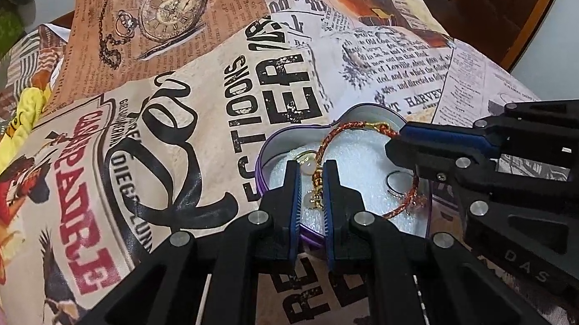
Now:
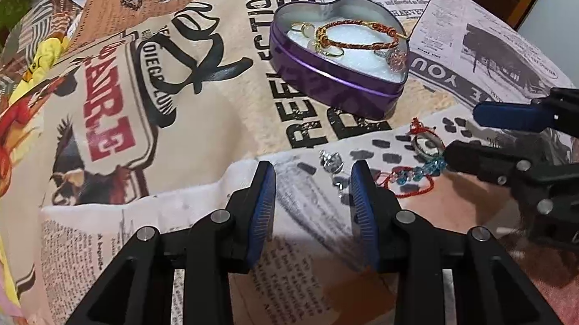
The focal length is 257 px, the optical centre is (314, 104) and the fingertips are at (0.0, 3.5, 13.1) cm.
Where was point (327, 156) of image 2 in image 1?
out of view
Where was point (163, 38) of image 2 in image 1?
[133, 143]
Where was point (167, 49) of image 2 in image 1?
[139, 159]
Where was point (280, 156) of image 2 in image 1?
out of view
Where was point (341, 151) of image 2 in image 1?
[344, 321]
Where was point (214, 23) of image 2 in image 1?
[192, 120]
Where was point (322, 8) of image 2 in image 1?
[322, 132]
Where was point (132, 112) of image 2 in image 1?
[111, 244]
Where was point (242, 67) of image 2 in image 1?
[226, 212]
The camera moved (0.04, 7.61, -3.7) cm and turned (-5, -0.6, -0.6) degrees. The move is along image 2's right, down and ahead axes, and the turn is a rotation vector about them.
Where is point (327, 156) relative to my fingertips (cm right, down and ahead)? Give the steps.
Match in image 1: out of view, so can't triangulate
Depth ≈ 14.0 cm
Right of the camera = (x − centre x) × depth ÷ focal length = (327 − 314) × 14.0 ÷ 257 = 0.7 cm
Down from the camera = (y − centre y) × depth ÷ focal length = (156 − 104) × 14.0 ÷ 257 = 2.8 cm
Offset = (right, down, depth) − fingertips = (0.7, 2.8, 14.0) − (0.0, 3.5, 13.1) = (0.7, -0.7, 0.9) cm
Would the fingertips close on that exact spot? maybe
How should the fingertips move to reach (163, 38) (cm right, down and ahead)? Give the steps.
Match in image 1: (133, 143)
Lens distortion: too large to triangulate
Depth ≈ 20.0 cm
Right of the camera ≈ -13.8 cm
Down from the camera ≈ -6.1 cm
Offset = (right, down, depth) − fingertips = (-13.8, -6.1, 20.0) − (0.0, 3.5, 13.1) = (-13.8, -9.6, 6.9) cm
Would the fingertips close on that exact spot? no
